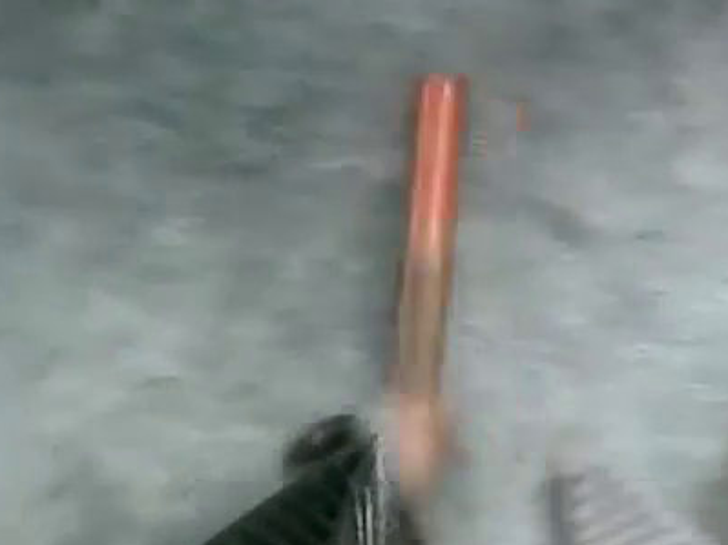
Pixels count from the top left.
[INFO] viewer distance to the surface at (70, 44): 0.15 m.
[INFO] greater camera distance (the surface at (480, 544), the surface at (154, 48)): The surface at (480, 544).
[INFO] the surface at (26, 164) depth: 0.16 m.
[INFO] dist the surface at (714, 261) to the surface at (480, 544): 0.09 m.
[INFO] line length the surface at (185, 95) to the surface at (26, 164): 0.03 m.
[INFO] 3D dist the surface at (154, 48) to the surface at (227, 325): 0.06 m.
